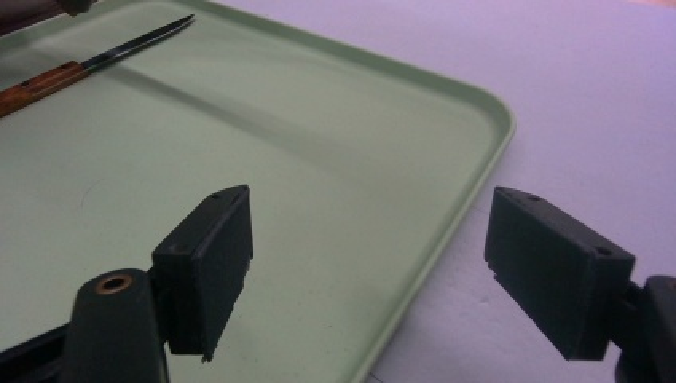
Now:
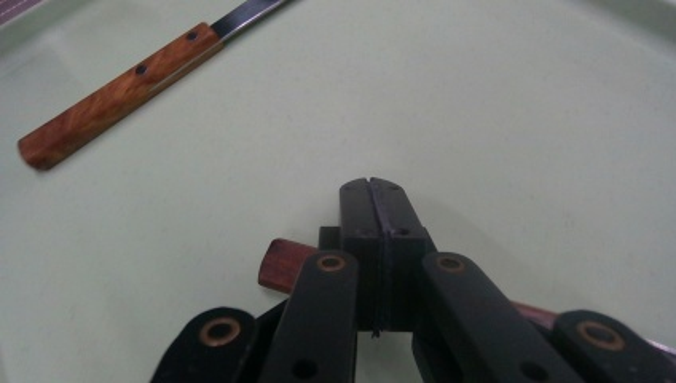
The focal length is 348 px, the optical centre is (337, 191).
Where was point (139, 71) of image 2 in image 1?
[23, 85]
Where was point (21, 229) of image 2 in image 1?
out of view
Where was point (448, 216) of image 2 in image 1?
[217, 126]
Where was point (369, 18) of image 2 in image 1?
[183, 55]
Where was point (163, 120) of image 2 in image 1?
[41, 112]
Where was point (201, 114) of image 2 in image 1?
[70, 106]
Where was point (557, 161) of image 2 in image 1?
[273, 99]
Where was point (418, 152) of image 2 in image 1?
[204, 105]
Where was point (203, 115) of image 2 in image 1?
[71, 106]
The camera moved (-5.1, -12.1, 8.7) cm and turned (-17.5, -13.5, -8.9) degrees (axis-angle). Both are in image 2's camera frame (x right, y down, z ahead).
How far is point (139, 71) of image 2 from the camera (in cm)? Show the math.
Same point in image 1: (23, 85)
Lens distortion: small
Corrected for the turn = (23, 85) rotated by (17.5, 13.5, 8.9) degrees = (139, -60)
Disparity in y = -60 − 71 = -131 px
Pixels from centre = -60 − 191 = -251 px
Depth = (focal length × move down − pixels from centre × move ahead) / disparity = (348 × (-12.1) − (-251) × 8.7) / (-131) = (-4210.8 − (-2183.7)) / (-131) = -2027.1 / (-131) = 15.5 cm
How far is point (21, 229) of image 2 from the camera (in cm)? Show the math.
Same point in image 1: out of view, so can't triangulate
Estimated depth ≈ 14.2 cm
